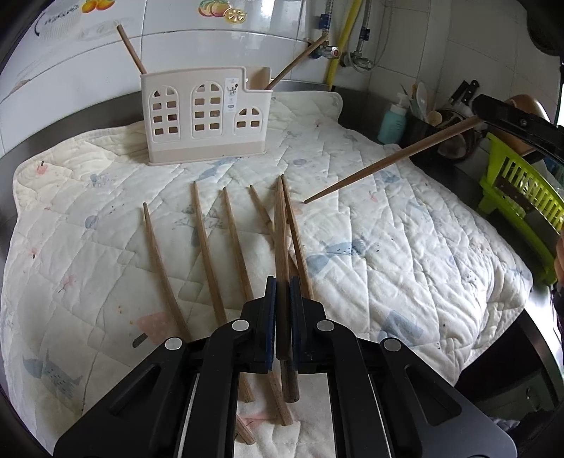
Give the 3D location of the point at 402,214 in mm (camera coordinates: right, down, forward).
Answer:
(160, -19, 266)

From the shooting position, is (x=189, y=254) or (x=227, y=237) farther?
(x=227, y=237)

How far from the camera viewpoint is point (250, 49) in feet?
1.070

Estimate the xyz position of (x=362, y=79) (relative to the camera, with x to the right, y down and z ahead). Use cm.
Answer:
(24.8, -47.0, 53.9)

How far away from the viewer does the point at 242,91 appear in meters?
0.254

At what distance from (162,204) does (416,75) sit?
2.309ft

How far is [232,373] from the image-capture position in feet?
0.183

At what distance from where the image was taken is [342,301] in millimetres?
164

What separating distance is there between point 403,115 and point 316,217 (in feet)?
1.544

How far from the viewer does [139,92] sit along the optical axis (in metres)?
0.252

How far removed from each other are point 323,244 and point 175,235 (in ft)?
0.465

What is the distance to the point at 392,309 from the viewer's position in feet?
0.526

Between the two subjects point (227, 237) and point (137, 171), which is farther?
point (137, 171)

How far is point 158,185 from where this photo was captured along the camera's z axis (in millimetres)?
242

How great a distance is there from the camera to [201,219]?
204 mm

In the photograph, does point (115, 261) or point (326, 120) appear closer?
point (115, 261)

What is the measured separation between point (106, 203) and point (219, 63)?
323 millimetres

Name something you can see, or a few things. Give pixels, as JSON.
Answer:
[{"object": "lime-green plastic rack", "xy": [522, 187]}]
